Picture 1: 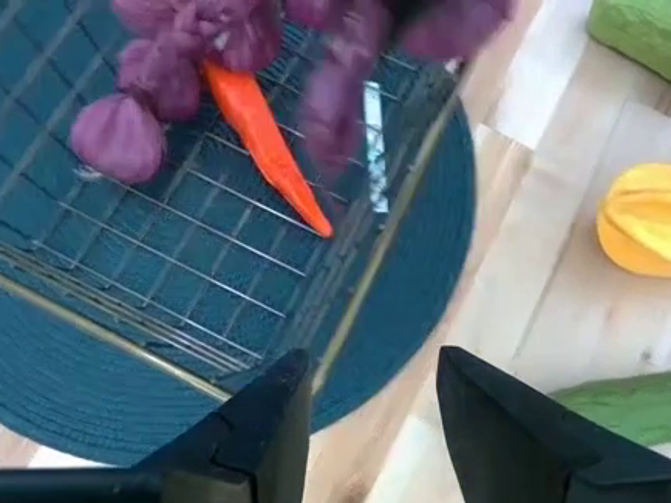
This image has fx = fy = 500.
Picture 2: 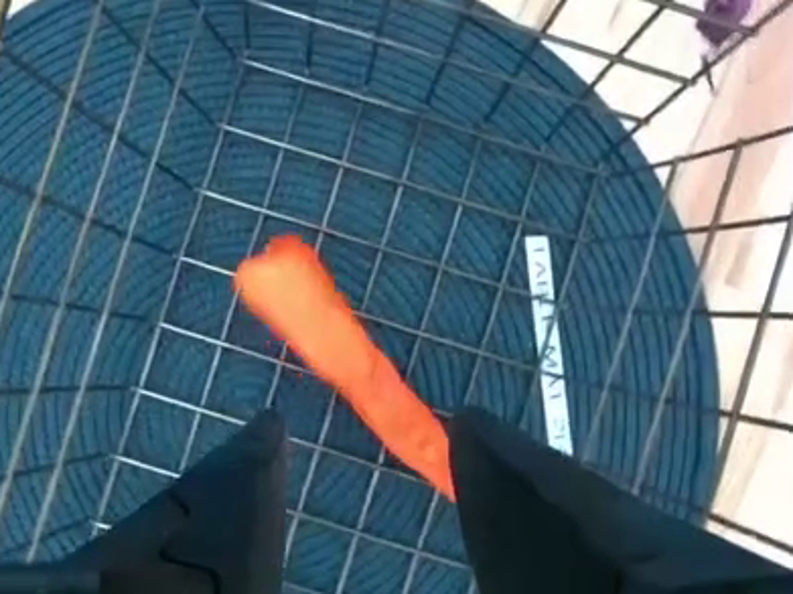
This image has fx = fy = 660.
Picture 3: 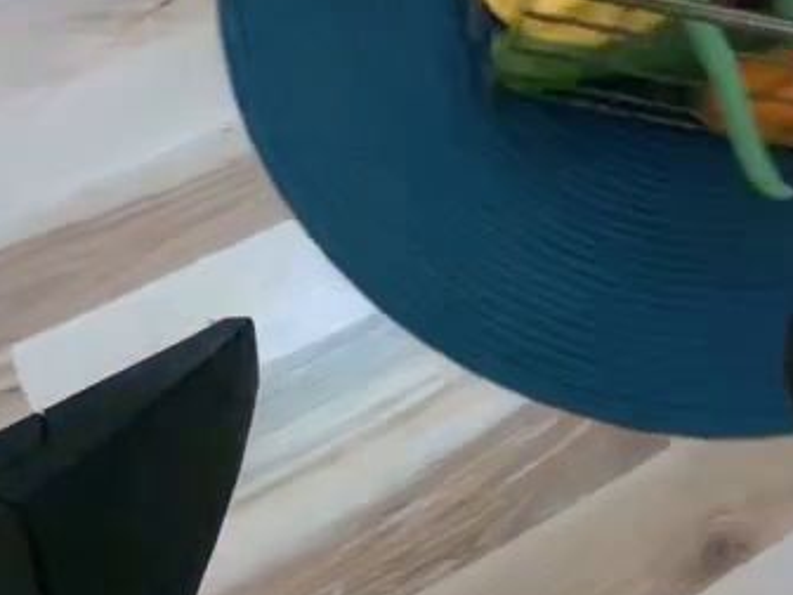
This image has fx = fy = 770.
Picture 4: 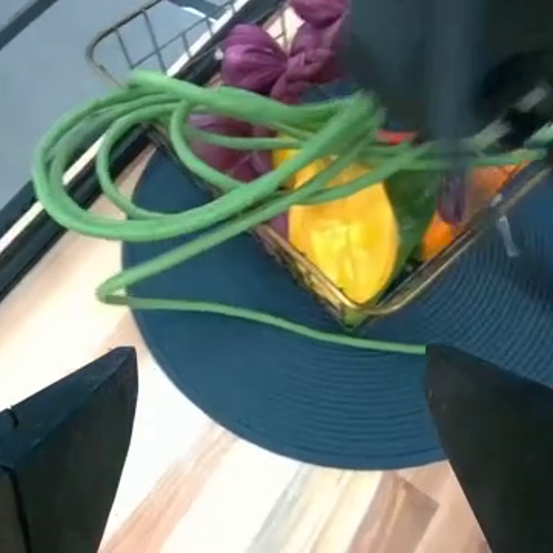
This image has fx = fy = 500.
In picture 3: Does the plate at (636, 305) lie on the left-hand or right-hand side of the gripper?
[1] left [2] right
2

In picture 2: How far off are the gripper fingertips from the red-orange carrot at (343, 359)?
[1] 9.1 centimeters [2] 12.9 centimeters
2

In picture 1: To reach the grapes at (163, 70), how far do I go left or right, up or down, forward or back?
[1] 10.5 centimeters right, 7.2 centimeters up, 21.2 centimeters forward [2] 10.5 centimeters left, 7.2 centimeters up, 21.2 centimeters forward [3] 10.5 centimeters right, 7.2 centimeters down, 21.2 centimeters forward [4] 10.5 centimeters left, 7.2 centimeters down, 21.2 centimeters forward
2

